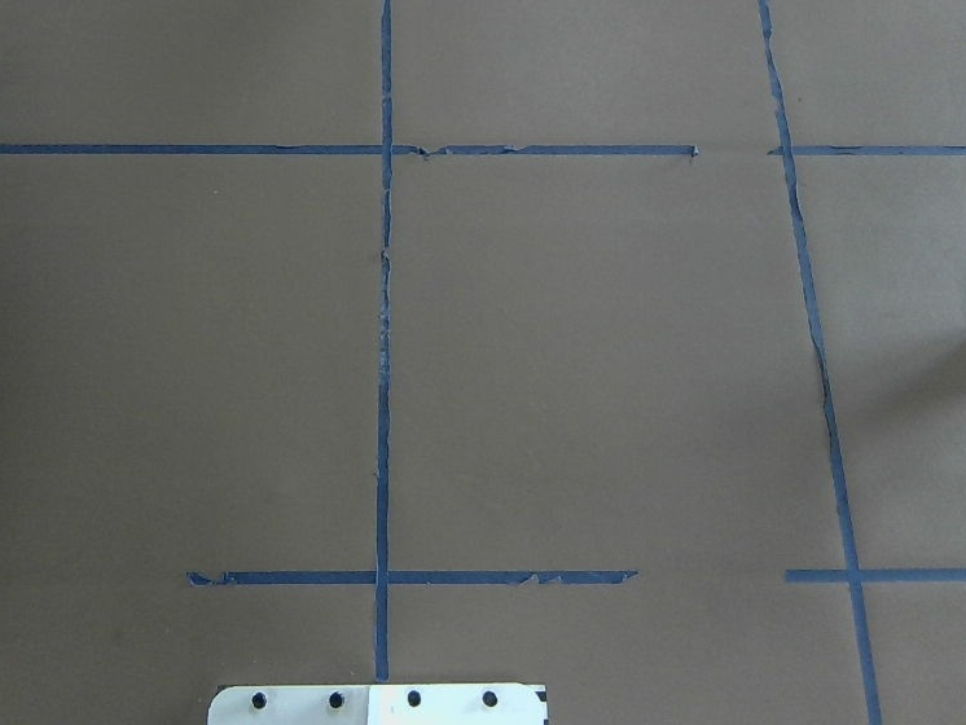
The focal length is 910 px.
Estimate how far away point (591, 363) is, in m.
0.82
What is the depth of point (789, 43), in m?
0.94
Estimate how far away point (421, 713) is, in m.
0.70
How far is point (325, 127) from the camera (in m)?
0.91
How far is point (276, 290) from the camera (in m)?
0.85
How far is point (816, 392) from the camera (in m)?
0.82
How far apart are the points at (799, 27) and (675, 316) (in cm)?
35.2
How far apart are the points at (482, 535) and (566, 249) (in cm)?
27.5
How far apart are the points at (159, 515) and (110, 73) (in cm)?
44.9
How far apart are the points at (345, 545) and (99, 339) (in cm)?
29.0
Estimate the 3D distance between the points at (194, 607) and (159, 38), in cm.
55.8
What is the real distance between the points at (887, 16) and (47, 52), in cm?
88.0
